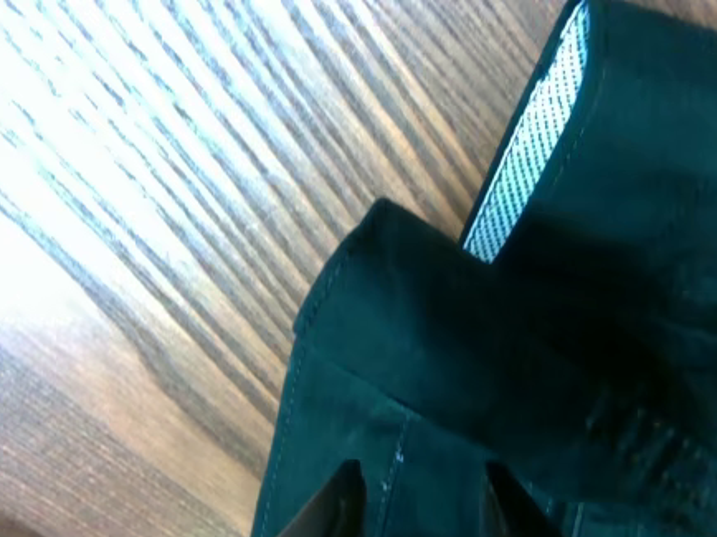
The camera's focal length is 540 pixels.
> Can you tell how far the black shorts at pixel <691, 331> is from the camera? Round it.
15 cm
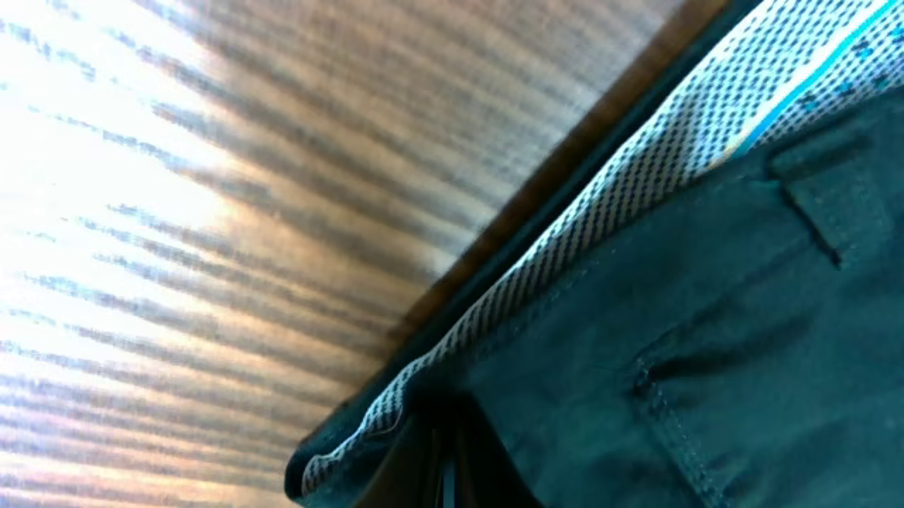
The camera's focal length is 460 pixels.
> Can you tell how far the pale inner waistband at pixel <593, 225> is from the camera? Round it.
8 cm
